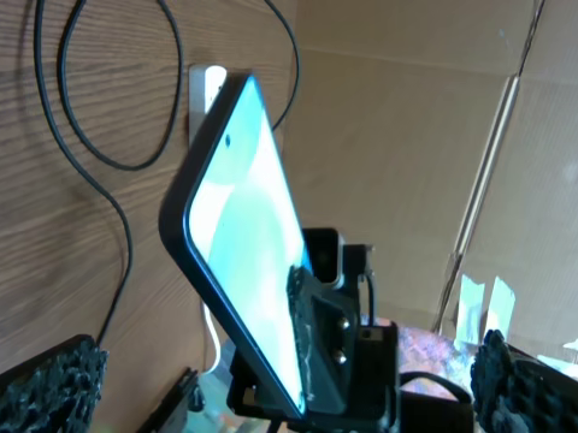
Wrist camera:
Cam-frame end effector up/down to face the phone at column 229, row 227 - Up.
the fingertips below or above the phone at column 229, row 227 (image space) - Below.
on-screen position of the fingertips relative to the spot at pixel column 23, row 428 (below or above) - Above.
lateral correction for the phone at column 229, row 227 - Left.
